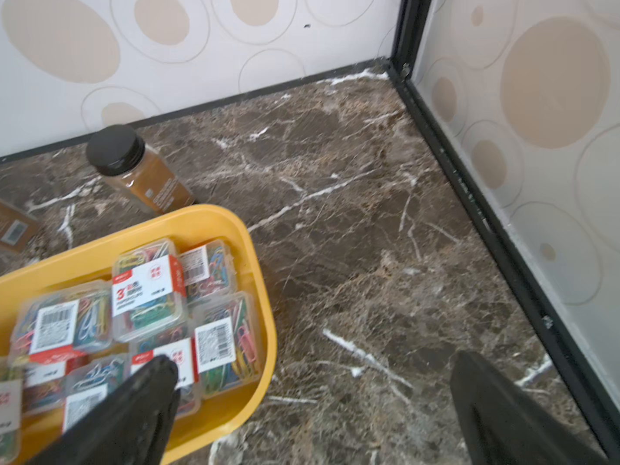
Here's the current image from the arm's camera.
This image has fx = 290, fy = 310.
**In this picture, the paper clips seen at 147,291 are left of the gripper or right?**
left

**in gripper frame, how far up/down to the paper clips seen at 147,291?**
down: 8.2 cm

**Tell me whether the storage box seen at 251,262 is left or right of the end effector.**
left

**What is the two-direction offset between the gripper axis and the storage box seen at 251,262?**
left: 5.3 cm, then down: 5.6 cm

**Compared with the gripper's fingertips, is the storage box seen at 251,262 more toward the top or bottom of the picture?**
top

